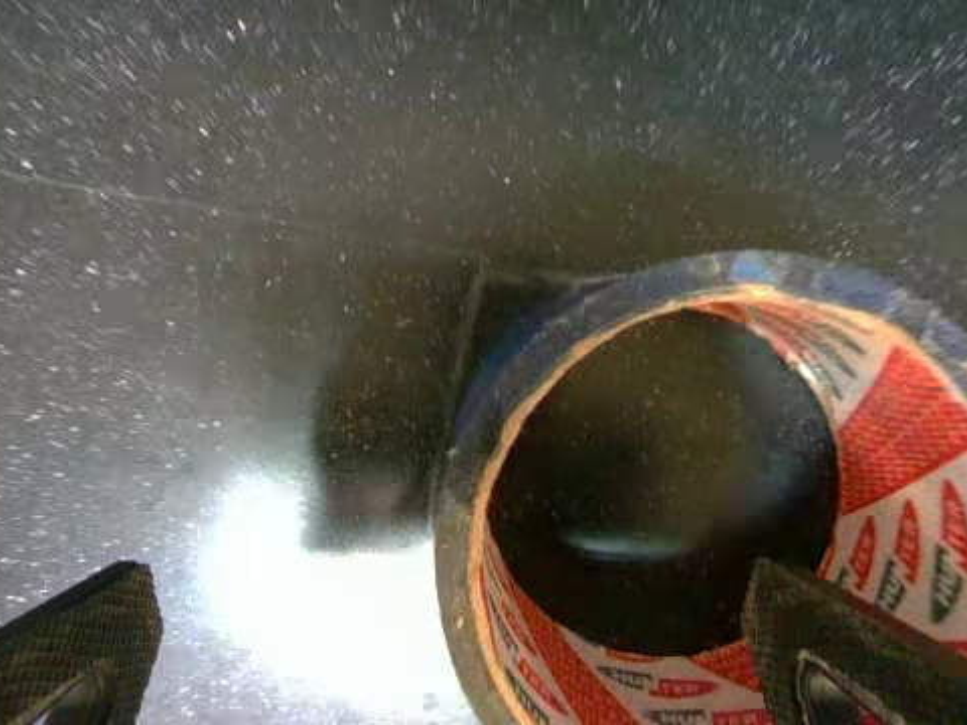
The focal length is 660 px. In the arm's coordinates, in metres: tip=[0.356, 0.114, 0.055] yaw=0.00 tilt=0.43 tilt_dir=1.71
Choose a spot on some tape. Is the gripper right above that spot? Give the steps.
Tape: pixel (939, 464)
Where the gripper would land: (453, 571)
Offset right in the picture ≈ 0.075 m
Offset up in the picture ≈ 0.017 m
Picture right, in the arm's axes = (cos(yaw), sin(yaw)) = (cos(0.00), sin(0.00)) = (1.000, 0.000)
Picture up, in the arm's axes = (-sin(yaw), cos(yaw)) = (0.000, 1.000)
Move = offset right × picture right + offset up × picture up = 0.075 × (1.000, 0.000) + 0.017 × (0.000, 1.000) = (0.075, 0.017) m
New position = tip + move = (0.356, 0.114) + (0.075, 0.017) = (0.431, 0.131) m
Length of the move = √(0.075² + 0.017²) = 0.077 m
Lined up (within 0.02 m)? 0.077 ≥ 0.02, so no
